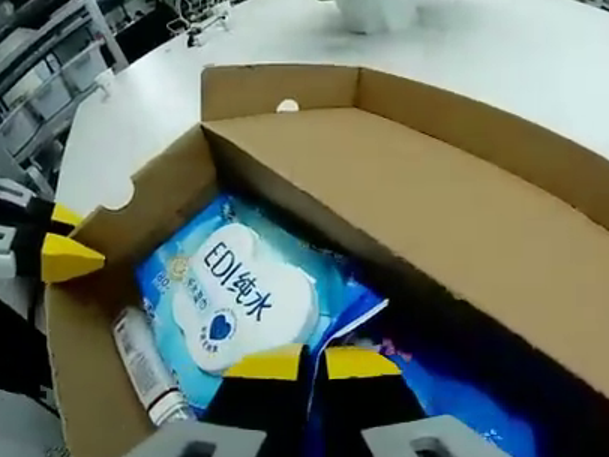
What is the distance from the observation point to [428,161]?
17.6cm

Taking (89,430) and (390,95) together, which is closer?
(89,430)

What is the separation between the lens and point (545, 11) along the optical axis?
1.265ft

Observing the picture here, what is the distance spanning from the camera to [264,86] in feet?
0.72

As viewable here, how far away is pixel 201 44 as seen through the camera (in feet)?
2.65

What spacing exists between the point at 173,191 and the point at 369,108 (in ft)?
0.60

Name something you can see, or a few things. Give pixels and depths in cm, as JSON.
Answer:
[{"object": "pack", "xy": [228, 294], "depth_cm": 16.6}]

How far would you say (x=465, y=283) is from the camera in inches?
3.40

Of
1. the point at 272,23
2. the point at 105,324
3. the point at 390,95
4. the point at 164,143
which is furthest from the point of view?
the point at 272,23

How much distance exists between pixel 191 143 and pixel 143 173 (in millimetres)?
39

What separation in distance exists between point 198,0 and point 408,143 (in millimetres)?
6794

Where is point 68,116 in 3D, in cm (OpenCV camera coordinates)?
(-156.7, -70.4, 155.6)

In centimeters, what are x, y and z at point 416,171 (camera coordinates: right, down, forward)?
(5.9, -3.0, 15.8)

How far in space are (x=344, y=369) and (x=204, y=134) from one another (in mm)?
175

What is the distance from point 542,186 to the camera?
0.17 metres

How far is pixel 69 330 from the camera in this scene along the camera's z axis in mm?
145

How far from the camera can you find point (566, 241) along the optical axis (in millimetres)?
113

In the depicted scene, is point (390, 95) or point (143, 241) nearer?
point (143, 241)
